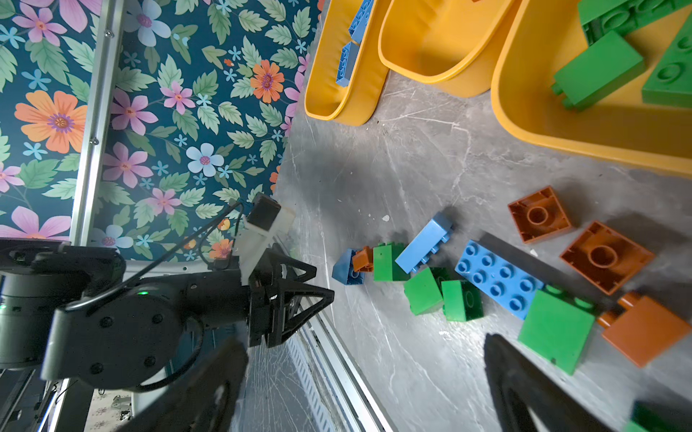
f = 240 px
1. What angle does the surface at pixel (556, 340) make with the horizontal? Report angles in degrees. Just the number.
3
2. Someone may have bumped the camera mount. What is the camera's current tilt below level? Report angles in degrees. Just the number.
35
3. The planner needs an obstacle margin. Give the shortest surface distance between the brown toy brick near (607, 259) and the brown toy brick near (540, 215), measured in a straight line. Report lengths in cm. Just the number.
1
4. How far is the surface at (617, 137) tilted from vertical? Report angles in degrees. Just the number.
85
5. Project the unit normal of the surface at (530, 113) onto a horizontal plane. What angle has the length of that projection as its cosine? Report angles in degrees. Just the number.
12
